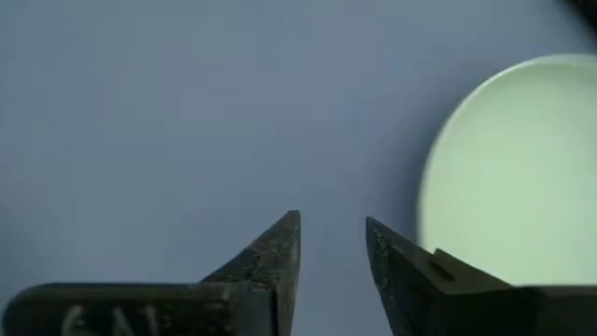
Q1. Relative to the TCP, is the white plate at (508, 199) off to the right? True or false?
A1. true

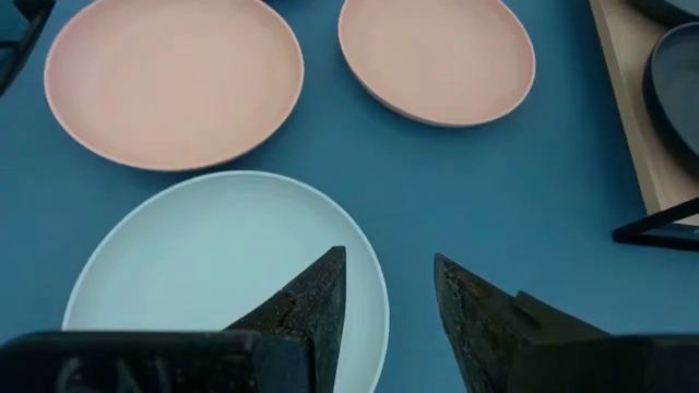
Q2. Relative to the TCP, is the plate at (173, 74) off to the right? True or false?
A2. false

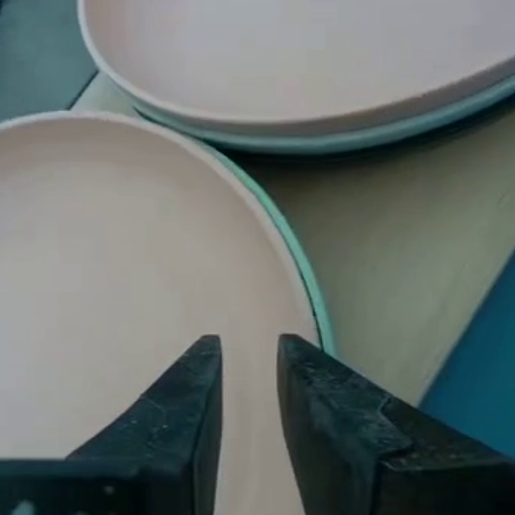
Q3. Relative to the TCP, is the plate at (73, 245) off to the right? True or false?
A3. false

